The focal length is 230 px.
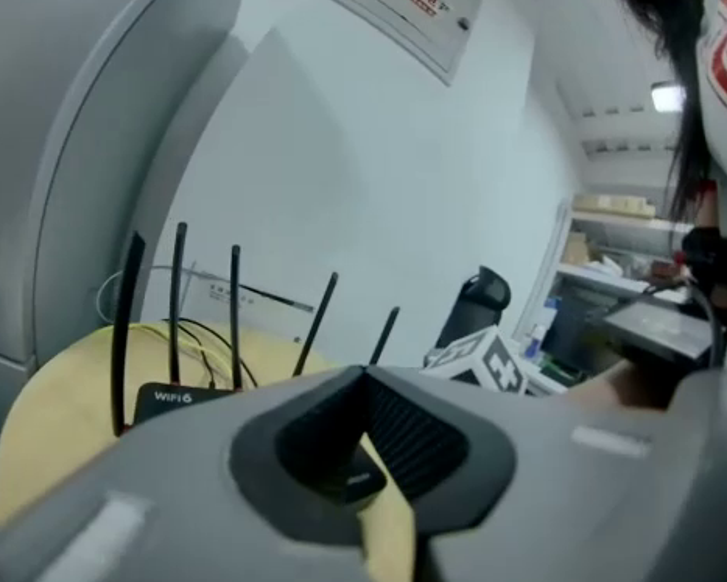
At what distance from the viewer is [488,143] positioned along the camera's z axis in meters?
0.656

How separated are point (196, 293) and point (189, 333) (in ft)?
0.460

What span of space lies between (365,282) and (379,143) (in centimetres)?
36.4

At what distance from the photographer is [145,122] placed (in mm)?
294

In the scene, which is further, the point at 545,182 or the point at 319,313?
the point at 545,182

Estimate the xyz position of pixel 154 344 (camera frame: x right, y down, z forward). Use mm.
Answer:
(-320, 97, 292)

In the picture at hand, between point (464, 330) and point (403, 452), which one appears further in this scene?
point (464, 330)

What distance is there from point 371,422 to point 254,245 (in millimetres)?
478

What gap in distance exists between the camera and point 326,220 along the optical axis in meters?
0.529

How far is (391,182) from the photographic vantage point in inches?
22.17

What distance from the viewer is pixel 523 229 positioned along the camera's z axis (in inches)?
48.17

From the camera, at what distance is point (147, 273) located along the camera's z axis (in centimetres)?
42.8

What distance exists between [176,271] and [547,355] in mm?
1632

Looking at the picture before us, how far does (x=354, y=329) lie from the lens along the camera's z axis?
66.9 cm

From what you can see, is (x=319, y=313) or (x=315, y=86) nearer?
(x=319, y=313)

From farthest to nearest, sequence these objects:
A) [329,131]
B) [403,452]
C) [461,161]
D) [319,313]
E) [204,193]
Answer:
1. [461,161]
2. [329,131]
3. [204,193]
4. [319,313]
5. [403,452]

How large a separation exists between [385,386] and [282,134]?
0.529 meters

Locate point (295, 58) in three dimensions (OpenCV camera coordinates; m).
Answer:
(-0.151, -0.520, 0.359)

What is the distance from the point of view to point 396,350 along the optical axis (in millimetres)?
769

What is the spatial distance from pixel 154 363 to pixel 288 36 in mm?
705

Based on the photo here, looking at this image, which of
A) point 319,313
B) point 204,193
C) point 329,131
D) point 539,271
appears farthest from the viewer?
point 539,271

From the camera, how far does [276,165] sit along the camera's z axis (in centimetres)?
44.0

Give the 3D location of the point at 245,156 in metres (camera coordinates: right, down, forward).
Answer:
(-0.251, -0.279, 0.407)
